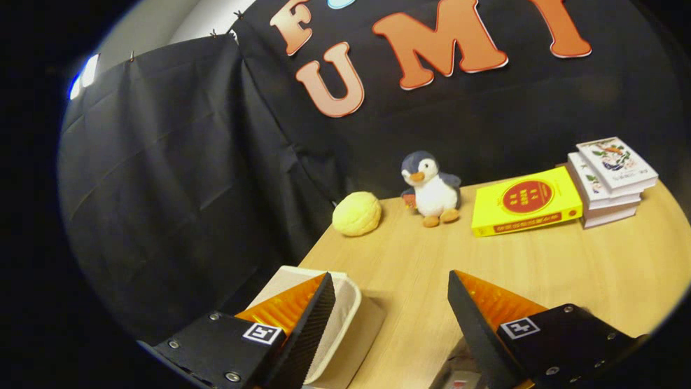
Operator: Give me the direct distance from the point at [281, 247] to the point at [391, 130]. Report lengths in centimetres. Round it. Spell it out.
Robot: eighty-two centimetres
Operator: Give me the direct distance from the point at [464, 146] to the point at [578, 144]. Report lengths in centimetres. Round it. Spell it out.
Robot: forty-one centimetres
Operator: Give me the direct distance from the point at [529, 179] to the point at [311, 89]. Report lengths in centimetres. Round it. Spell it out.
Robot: ninety-three centimetres
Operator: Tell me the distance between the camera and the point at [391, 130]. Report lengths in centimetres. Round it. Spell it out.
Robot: eighty-four centimetres
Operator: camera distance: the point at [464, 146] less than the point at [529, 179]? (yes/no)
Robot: no
